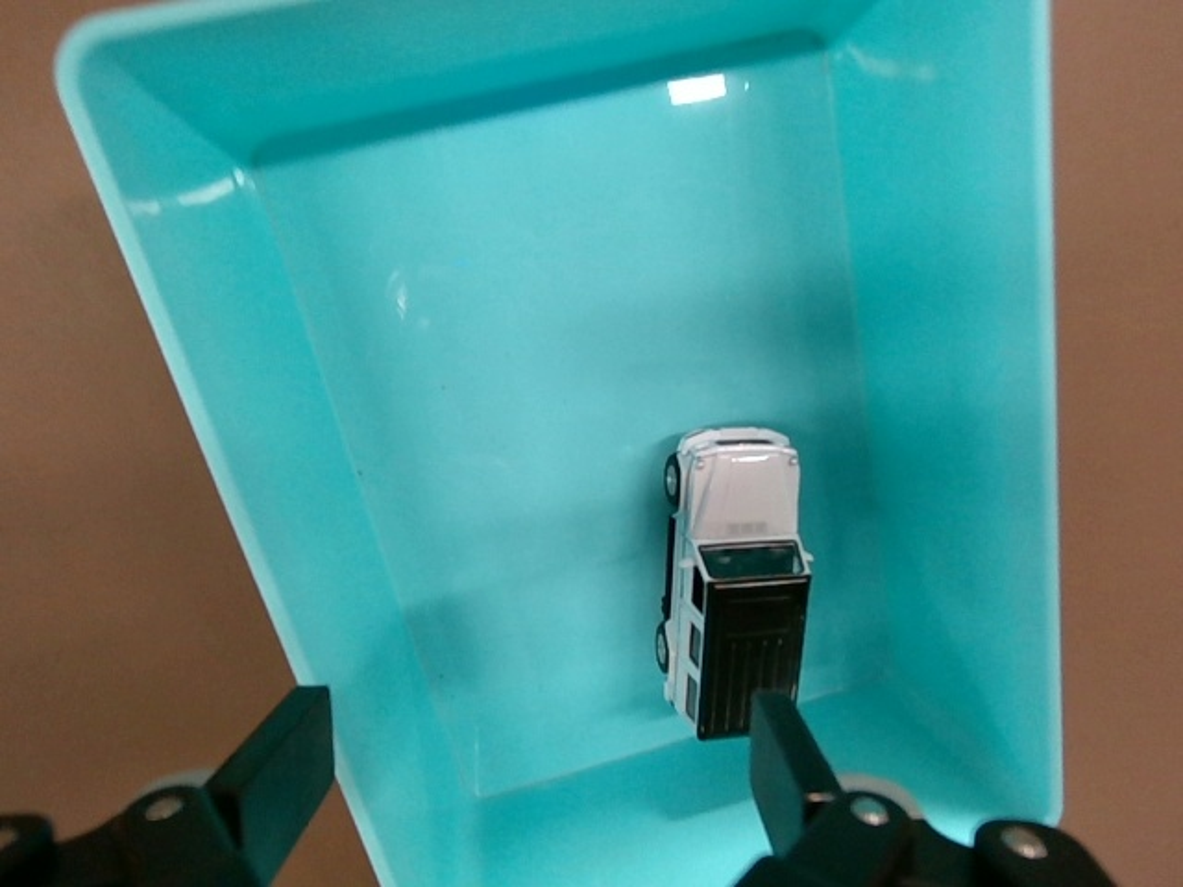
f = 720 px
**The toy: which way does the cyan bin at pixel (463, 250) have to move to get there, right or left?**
right

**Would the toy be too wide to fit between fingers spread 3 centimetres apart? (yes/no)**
yes

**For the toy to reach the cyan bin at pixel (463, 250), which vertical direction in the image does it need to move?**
up

